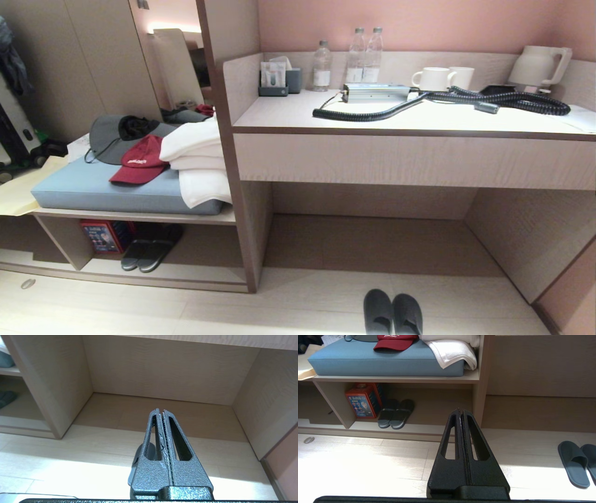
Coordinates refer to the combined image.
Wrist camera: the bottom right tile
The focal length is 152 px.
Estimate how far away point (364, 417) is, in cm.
101.5
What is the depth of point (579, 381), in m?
1.12
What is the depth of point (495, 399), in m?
1.23
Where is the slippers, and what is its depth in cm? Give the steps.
Location: (575, 461)
Endpoints: (566, 440), (586, 488)
Apparent size = √((586 − 566)² + (488 − 440)²) = 52 px
Real size ≈ 26.2 cm
Depth = focal length × real size ÷ apparent size = 152 × 26.2 ÷ 52 = 76.6 cm
